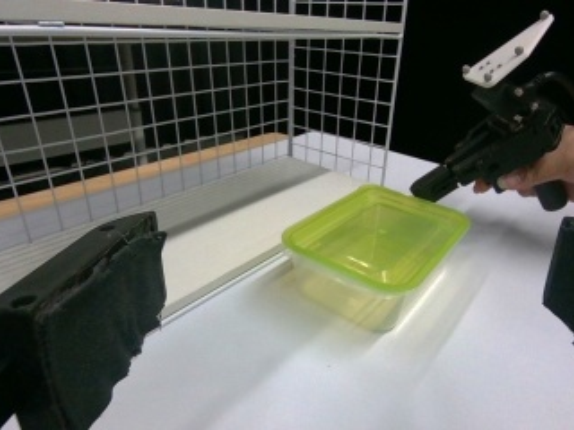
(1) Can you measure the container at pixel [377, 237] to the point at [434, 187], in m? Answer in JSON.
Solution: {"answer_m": 0.073}
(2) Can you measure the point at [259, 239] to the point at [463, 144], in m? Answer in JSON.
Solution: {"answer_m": 0.218}
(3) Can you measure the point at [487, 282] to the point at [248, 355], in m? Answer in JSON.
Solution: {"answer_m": 0.218}
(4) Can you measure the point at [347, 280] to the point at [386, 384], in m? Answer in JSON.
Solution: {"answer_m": 0.070}
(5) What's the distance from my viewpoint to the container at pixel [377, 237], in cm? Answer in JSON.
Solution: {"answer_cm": 38.0}
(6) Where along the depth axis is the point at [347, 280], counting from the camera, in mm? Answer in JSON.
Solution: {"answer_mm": 264}
